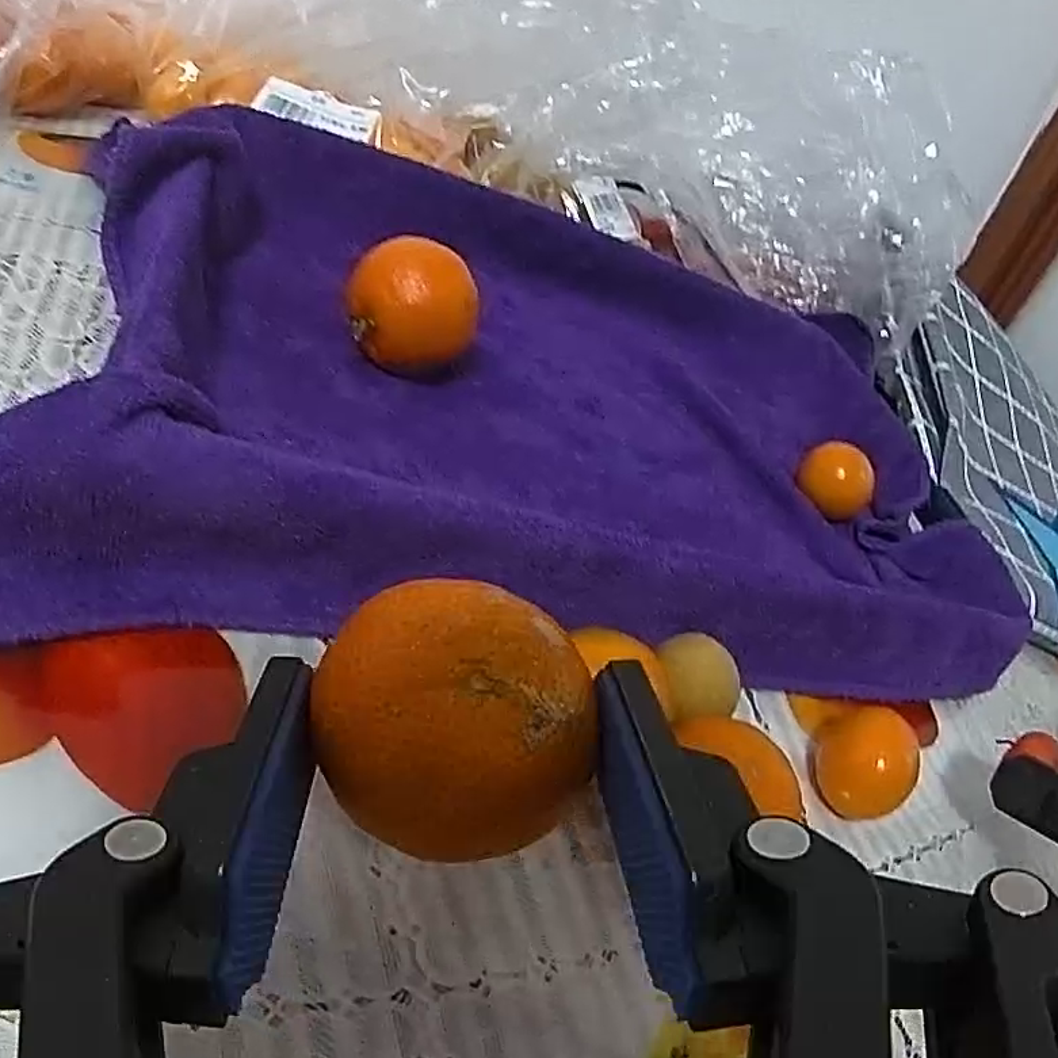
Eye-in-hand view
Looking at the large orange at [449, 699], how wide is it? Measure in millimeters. 38 mm, roughly.
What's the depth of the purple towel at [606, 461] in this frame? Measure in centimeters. It's about 27.9 cm away.
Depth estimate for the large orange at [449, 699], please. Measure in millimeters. It's roughly 103 mm from the lens.
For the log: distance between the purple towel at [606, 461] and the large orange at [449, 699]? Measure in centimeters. Roughly 18.6 cm in a straight line.
